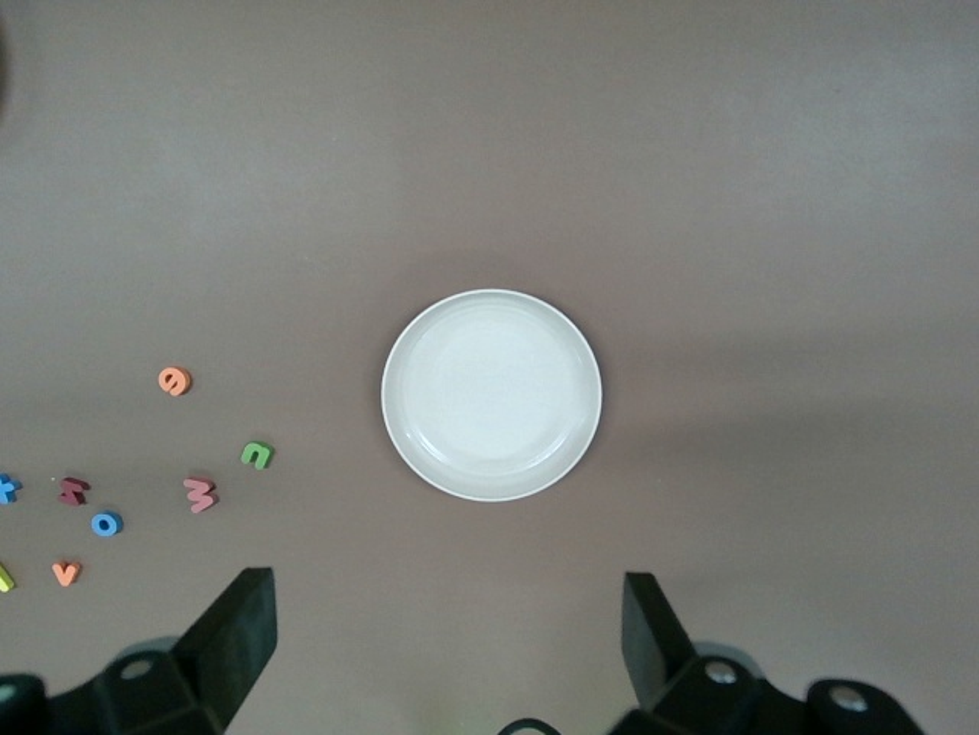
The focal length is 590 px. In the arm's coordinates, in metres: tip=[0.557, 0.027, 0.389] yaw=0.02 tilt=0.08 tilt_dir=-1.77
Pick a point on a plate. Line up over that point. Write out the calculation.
Plate: at (491, 386)
Where the gripper would land: (484, 353)
Offset right in the image ≈ 0.006 m
Offset up in the image ≈ -0.031 m
Image right, in the arm's axes = (cos(yaw), sin(yaw)) = (cos(0.02), sin(0.02)) = (1.000, 0.020)
Image up, in the arm's axes = (-sin(yaw), cos(yaw)) = (-0.020, 1.000)
Move = offset right × image right + offset up × image up = 0.006 × (1.000, 0.020) + (-0.031) × (-0.020, 1.000) = (0.007, -0.031) m
New position = tip + move = (0.557, 0.027) + (0.007, -0.031) = (0.564, -0.004) m
Length of the move = √(0.007² + (-0.031)²) = 0.032 m
Lined up before moving (within 0.02 m)? 0.032 ≥ 0.02, so no
